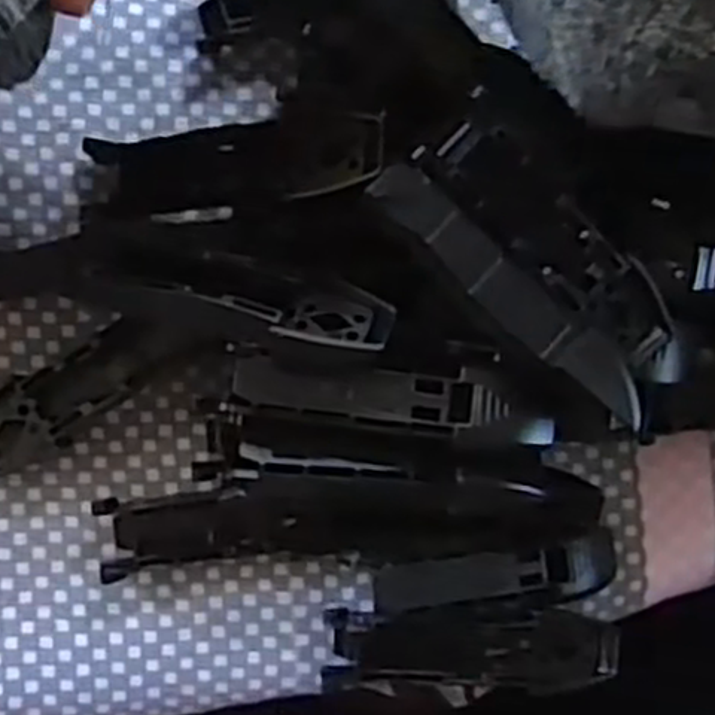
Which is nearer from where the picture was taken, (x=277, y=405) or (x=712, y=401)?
(x=277, y=405)

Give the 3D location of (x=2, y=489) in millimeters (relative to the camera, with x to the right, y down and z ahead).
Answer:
(-81, 30, 249)

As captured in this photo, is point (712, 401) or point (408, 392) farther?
point (712, 401)

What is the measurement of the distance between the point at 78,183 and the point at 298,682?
0.416 ft

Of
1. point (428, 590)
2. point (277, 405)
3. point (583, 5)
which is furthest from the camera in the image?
point (428, 590)

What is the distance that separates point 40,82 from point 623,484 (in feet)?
0.549

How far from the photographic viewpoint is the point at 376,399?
223mm

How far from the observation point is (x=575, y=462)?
0.271m

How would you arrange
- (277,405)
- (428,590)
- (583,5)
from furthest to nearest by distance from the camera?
(428,590) > (277,405) > (583,5)

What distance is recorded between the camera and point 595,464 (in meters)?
0.272

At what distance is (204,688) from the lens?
0.255 m

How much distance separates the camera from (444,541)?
9.53 inches

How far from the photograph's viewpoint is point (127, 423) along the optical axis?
0.832ft

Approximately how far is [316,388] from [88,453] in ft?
0.208

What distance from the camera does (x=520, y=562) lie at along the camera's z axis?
0.254m

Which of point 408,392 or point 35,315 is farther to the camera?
point 35,315

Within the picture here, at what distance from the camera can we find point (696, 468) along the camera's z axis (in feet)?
0.907

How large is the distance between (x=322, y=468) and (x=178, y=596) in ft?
0.177

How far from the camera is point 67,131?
0.824ft

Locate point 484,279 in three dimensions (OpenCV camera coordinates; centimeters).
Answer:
(2.4, -1.5, 21.2)

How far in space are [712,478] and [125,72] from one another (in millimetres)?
171

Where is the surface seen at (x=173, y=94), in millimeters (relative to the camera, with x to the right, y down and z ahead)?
(-43, -61, 256)

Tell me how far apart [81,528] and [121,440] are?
0.022 meters
